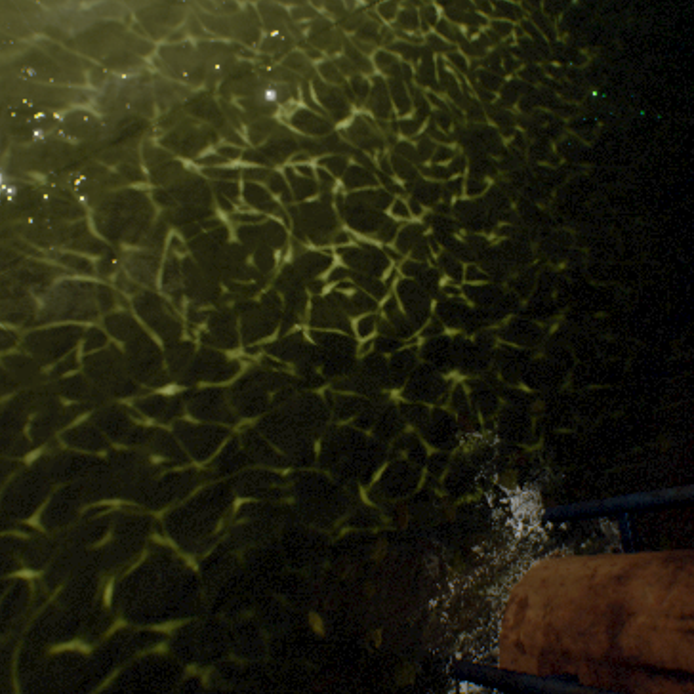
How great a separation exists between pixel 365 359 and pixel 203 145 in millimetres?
3622

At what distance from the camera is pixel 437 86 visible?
1050cm

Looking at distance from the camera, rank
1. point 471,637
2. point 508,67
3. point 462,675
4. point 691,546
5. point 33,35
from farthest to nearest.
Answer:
point 508,67
point 33,35
point 691,546
point 471,637
point 462,675

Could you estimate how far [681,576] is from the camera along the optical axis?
2.49 m

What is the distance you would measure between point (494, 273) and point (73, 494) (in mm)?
6601

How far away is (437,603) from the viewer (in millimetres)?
4035

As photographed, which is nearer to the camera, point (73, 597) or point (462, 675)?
point (462, 675)

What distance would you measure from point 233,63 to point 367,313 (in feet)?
13.3

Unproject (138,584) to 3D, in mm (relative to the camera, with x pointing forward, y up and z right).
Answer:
(6451, -2476, -2158)

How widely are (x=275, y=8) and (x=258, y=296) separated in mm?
4781

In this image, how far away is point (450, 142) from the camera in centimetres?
1021

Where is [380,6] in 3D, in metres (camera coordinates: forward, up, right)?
(10.62, 5.88, 0.60)

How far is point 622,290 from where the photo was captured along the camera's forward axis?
9.97m

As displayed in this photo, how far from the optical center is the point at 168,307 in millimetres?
7582

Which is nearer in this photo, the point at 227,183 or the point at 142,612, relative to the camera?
the point at 142,612

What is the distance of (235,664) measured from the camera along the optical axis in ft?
20.6

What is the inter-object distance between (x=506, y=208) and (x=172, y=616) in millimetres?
7827

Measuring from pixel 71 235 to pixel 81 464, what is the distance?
268cm

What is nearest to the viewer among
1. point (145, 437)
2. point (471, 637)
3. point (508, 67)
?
point (471, 637)

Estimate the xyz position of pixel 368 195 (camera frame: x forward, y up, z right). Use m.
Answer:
(9.37, 2.31, 0.35)

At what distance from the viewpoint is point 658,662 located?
7.67 ft

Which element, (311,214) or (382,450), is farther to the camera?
(311,214)

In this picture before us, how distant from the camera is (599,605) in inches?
108
